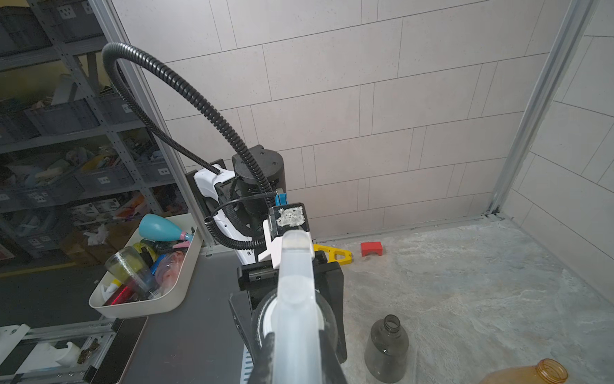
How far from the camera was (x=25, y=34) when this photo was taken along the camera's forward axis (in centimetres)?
133.4

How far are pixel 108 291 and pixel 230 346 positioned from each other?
1.406ft

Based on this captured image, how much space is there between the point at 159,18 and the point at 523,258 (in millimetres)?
1080

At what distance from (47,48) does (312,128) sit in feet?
6.252

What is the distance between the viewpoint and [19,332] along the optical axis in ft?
1.932

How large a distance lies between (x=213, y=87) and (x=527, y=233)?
0.995 m

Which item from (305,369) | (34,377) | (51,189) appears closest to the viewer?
(305,369)

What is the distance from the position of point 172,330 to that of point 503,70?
1.072 m

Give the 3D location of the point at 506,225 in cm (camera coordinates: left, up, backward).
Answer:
(-63.1, -10.1, -76.9)

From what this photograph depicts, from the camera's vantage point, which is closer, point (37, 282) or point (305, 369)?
point (305, 369)

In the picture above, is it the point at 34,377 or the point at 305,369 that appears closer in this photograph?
the point at 305,369

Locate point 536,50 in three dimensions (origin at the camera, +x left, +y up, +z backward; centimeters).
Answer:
(-55.2, 31.5, -62.2)

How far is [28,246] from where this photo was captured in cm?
205.0

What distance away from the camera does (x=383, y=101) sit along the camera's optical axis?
659 millimetres

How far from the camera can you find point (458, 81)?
25.46 inches

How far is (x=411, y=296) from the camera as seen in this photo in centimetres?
60.8

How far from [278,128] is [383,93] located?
296 millimetres

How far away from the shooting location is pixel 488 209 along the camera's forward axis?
2.830 feet

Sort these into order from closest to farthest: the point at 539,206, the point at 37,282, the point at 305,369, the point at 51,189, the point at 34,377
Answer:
1. the point at 305,369
2. the point at 34,377
3. the point at 539,206
4. the point at 51,189
5. the point at 37,282

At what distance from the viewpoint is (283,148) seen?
2.315 ft

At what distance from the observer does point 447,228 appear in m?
0.784

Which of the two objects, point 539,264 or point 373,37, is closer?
point 373,37

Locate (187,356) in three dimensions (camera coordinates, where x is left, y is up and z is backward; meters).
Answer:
(0.297, -0.379, -0.533)
